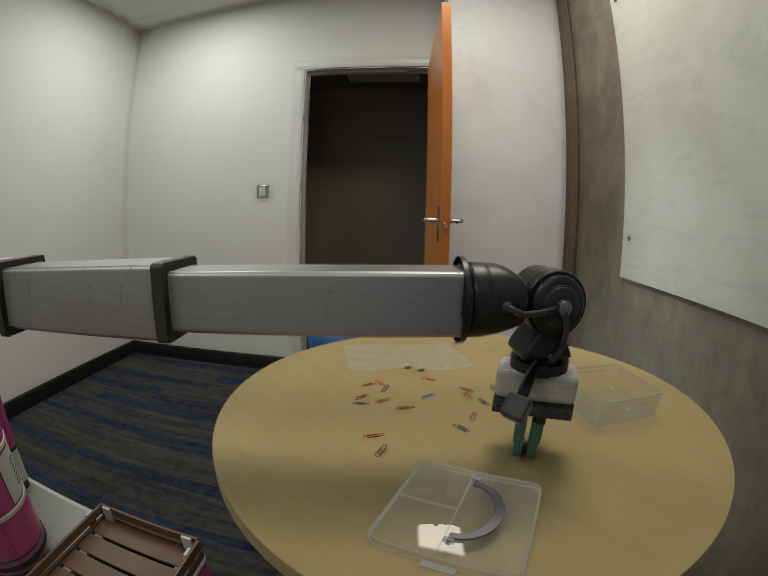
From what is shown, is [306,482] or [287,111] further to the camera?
[287,111]

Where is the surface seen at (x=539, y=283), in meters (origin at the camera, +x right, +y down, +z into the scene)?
(0.159, -0.005, 0.378)

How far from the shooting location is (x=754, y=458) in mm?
541

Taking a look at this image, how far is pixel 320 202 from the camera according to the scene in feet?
11.858

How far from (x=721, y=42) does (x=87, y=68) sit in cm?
322.4

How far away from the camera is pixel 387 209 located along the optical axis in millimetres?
3573

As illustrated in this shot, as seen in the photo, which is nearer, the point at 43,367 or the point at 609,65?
the point at 609,65

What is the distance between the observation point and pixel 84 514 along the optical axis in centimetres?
73.0

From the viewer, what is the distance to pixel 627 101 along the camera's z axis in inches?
46.01

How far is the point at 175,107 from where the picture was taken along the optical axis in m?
2.324

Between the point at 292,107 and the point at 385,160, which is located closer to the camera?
the point at 292,107

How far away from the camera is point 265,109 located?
2.285 meters

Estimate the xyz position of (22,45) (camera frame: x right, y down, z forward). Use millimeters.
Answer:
(-2045, -1372, 1216)

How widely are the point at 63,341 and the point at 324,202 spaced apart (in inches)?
100.09

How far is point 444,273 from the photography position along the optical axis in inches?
14.67

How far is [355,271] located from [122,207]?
2914 millimetres

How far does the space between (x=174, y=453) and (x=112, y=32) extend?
2830 mm

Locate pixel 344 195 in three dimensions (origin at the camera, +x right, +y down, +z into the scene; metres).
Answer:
(-0.370, -0.866, 3.584)

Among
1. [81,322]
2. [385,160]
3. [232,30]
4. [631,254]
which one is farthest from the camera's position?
[385,160]

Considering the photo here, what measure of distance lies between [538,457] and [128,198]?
121.06 inches

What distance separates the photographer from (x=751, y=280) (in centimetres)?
62.6

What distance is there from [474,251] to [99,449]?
212.2 centimetres

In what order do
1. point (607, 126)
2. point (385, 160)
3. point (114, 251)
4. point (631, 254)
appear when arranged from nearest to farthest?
point (631, 254) < point (607, 126) < point (114, 251) < point (385, 160)
